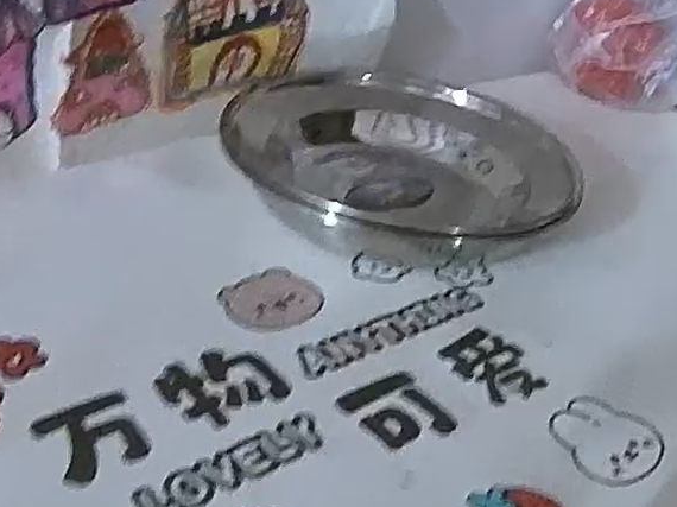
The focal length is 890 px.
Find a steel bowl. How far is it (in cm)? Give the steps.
Position in the image: (402, 169)
Edges: (221, 137), (580, 201)
Size in the image = √((580 − 221)² + (201 − 137)²) = 365 px
Physical size ≈ 15.5 cm
Depth = focal length × physical size ÷ size in the image = 890 × 15.5 ÷ 365 = 37.8 cm
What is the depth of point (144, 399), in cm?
27.0
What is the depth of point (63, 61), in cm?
34.0
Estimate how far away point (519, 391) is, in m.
0.317
